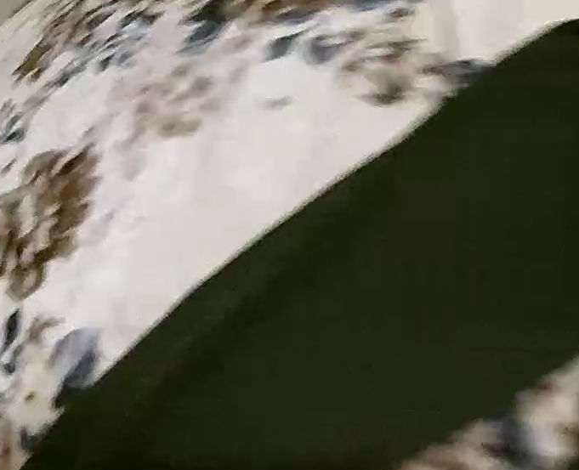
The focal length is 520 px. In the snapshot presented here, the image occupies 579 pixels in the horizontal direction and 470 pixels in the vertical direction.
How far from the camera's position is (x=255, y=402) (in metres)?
0.211

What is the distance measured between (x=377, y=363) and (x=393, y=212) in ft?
0.246

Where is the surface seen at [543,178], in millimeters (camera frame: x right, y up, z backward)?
(117, 31, -222)

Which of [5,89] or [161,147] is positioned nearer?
[161,147]

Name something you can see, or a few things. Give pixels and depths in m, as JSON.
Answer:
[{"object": "floral bedspread", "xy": [203, 133], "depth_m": 0.339}]

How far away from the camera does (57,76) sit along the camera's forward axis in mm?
500

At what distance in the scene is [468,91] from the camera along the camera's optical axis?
0.888ft

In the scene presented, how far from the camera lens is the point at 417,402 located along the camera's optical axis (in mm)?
187

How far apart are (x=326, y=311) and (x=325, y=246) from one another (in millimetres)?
35

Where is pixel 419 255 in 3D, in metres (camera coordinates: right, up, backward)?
(0.057, -0.008, -0.223)

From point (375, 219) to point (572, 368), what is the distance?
0.113 m

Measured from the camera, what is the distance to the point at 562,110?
0.791 ft

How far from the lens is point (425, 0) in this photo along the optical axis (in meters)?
0.351

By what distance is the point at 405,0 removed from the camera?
35.8 centimetres

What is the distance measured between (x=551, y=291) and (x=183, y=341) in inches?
6.66

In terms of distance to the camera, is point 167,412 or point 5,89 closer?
point 167,412

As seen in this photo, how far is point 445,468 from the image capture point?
0.168 meters

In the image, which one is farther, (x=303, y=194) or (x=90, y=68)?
(x=90, y=68)
